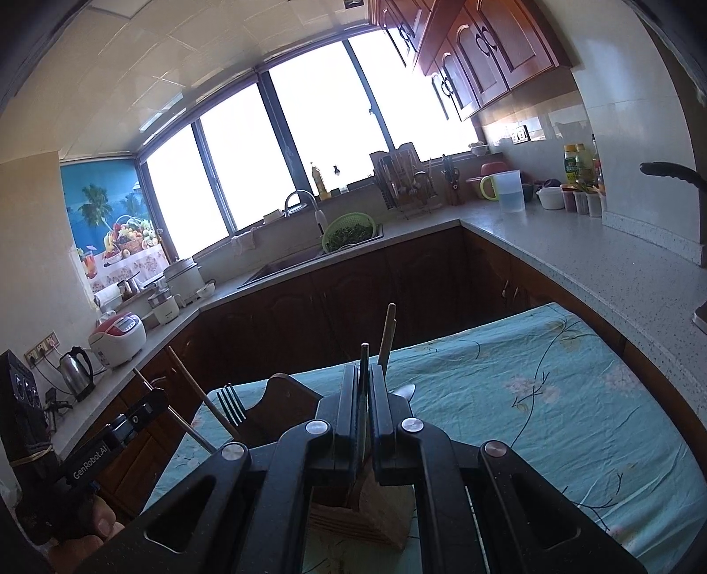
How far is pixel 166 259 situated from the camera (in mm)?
1736

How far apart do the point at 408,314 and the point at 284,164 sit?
1.208 m

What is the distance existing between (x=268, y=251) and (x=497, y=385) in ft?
5.160

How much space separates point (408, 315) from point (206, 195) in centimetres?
157.9

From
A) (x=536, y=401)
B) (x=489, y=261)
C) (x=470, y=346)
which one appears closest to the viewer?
(x=536, y=401)

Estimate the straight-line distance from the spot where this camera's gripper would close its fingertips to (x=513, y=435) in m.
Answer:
0.220

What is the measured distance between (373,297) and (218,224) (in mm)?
1276

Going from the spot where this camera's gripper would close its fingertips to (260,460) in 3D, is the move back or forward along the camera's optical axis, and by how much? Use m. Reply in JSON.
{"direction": "back", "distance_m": 0.066}

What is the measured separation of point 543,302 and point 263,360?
1276 mm

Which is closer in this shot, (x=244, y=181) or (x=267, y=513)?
(x=267, y=513)

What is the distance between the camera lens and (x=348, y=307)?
1.186 meters

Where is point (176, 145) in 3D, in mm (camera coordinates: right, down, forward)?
(-1350, -1165, 1434)

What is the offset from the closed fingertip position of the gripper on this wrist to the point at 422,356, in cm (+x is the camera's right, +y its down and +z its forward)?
(9.7, 4.7, 27.9)

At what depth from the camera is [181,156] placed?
1470mm

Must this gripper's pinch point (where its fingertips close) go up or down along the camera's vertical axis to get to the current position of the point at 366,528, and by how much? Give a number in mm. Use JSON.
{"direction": "down", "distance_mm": 120}

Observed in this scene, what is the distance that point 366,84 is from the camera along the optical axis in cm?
129.0

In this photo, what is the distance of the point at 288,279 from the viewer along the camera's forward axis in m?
1.161

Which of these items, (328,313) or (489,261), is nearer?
(489,261)

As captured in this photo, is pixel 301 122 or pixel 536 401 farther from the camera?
pixel 301 122

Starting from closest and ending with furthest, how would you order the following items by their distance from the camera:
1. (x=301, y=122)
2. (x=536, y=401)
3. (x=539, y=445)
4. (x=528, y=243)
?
1. (x=539, y=445)
2. (x=536, y=401)
3. (x=528, y=243)
4. (x=301, y=122)

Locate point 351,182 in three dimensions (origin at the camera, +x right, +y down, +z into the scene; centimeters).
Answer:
(-4.0, -72.9, 154.3)

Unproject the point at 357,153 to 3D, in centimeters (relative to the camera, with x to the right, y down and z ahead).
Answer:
(-0.8, -90.4, 148.2)

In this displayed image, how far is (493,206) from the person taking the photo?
1016 mm

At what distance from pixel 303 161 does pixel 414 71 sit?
91.0 cm

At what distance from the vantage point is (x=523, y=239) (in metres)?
0.573

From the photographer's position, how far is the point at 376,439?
7.2 centimetres

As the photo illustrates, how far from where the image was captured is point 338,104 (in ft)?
4.470
